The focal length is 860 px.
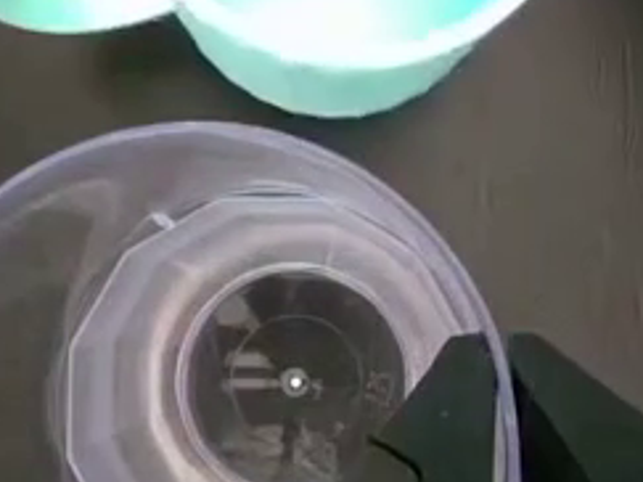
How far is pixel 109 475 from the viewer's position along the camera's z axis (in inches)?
5.61

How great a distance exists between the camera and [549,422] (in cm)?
7.8

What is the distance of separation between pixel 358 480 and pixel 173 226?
8.1cm

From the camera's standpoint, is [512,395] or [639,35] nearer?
[512,395]

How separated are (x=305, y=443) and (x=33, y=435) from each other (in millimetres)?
43

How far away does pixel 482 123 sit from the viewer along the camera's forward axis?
238mm

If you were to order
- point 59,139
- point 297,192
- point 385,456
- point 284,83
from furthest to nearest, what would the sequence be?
point 59,139
point 284,83
point 297,192
point 385,456

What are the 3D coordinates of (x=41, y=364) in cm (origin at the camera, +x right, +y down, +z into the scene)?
(-4.3, 1.9, 13.9)

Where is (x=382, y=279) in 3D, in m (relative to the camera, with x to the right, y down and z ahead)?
(0.010, 0.006, 0.141)

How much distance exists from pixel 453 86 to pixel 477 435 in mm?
175

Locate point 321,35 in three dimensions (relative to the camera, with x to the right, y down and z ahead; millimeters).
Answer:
(1, -55, 231)

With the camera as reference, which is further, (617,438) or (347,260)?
(347,260)

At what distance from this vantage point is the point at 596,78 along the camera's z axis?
239mm

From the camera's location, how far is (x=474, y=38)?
14.6cm

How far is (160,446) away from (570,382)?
8.0 cm

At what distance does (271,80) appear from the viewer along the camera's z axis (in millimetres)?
196

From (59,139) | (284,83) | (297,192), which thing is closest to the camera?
(297,192)

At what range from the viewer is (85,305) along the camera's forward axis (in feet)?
0.461

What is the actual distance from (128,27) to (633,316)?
6.37 inches

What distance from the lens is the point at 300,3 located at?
0.759ft

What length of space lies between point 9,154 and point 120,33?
4.3cm

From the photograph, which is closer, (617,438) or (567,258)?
(617,438)

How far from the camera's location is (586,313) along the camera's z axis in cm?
23.9
